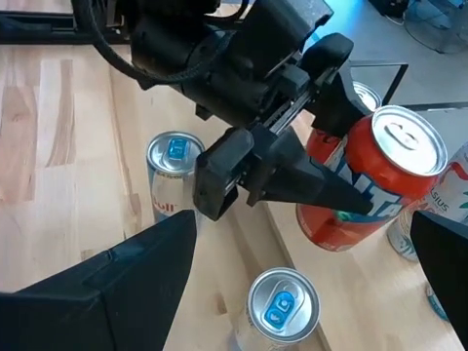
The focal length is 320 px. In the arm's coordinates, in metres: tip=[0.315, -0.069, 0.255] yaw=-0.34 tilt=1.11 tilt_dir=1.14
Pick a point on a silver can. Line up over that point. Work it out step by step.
Silver can: pixel (176, 147)
Going straight down, the gripper lands at: (258, 336)
Error right in the image ~ -0.085 m
Error up in the image ~ 0.151 m
Image right, in the arm's axes = (cos(yaw), sin(yaw)) = (cos(-0.34), sin(-0.34)) = (0.943, -0.333)
Image up, in the arm's axes = (-sin(yaw), cos(yaw)) = (0.333, 0.943)
Move = error right * image right + error up * image up = -0.085 * (0.943, -0.333) + 0.151 * (0.333, 0.943) = (-0.030, 0.171) m
Goal = tip + move = (0.315, -0.069) + (-0.030, 0.171) = (0.285, 0.102) m
Distance to move = sqrt((-0.030)**2 + 0.171**2) = 0.174 m
Already lined up (within 0.02 m)? 0.174 >= 0.02, so no
